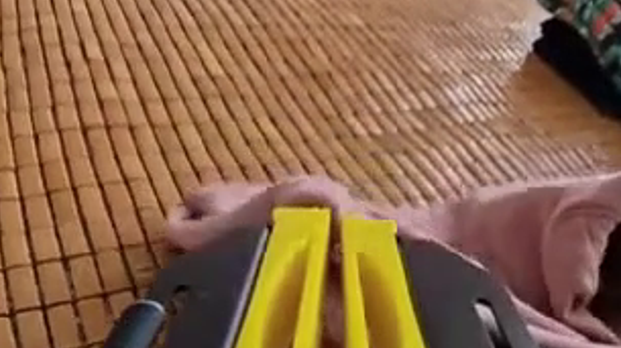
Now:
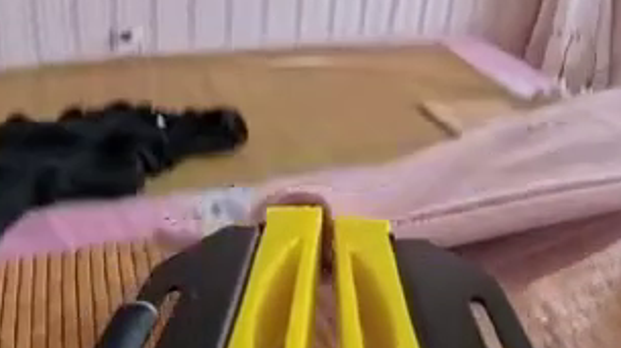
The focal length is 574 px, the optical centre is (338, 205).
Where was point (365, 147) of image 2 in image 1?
out of view
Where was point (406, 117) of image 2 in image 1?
out of view
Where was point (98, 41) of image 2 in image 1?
out of view
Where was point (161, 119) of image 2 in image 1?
out of view
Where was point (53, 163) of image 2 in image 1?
out of view
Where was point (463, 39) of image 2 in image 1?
out of view
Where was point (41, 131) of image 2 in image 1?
out of view
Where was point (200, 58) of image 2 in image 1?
out of view
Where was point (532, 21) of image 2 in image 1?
out of view
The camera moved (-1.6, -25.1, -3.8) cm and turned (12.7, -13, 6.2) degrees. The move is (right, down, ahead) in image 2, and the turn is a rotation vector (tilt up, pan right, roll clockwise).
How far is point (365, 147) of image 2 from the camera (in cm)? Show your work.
Same point in image 1: out of view, so can't triangulate
Depth by eye ~ 145.2 cm
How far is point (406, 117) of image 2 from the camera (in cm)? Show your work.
Same point in image 1: out of view, so can't triangulate
Depth by eye ~ 163.9 cm
